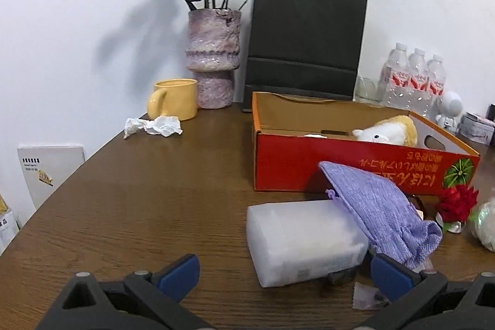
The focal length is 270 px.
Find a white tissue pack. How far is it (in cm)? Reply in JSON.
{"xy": [296, 241], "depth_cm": 19.0}
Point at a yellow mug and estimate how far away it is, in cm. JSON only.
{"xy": [173, 97], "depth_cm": 48.3}
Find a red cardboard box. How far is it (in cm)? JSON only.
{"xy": [288, 157], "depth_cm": 29.1}
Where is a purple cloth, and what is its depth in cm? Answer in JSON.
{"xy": [390, 222], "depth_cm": 21.8}
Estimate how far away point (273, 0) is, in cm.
48.9
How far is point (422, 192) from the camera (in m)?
0.347
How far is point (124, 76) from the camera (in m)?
0.639
